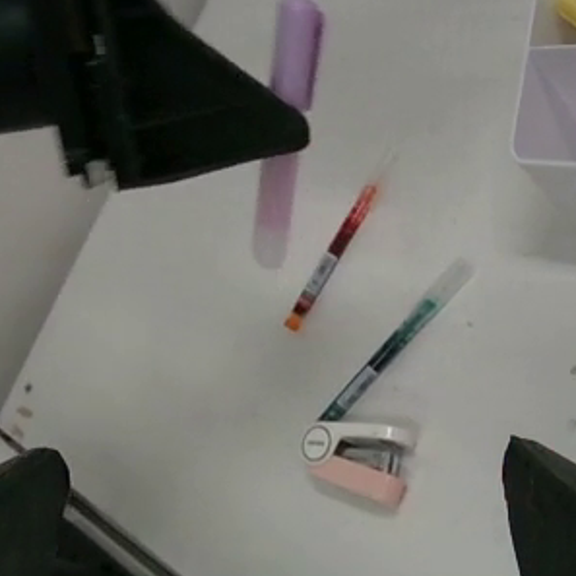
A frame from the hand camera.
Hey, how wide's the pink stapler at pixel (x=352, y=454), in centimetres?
~3.8cm
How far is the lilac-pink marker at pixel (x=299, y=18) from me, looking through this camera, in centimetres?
~30.8cm
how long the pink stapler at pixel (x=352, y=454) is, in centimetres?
~5.7cm
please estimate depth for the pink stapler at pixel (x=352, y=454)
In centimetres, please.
~42.8cm
